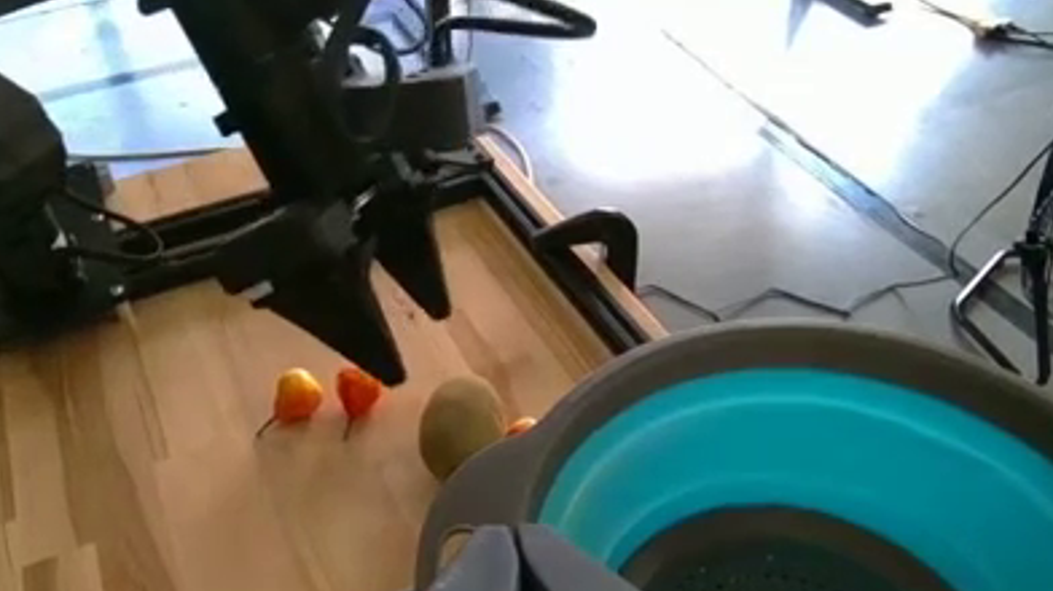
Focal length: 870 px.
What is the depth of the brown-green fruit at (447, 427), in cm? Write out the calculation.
True size ≈ 5.6 cm
Endpoints: (420, 448), (495, 394)
Apparent size = √((495 - 420)² + (448 - 394)²) = 92 px
Depth = focal length · true size / apparent size = 870 · 5.6 / 92 = 53.0 cm
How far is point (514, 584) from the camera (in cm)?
8.6
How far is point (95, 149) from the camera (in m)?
2.49
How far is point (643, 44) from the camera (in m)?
2.79
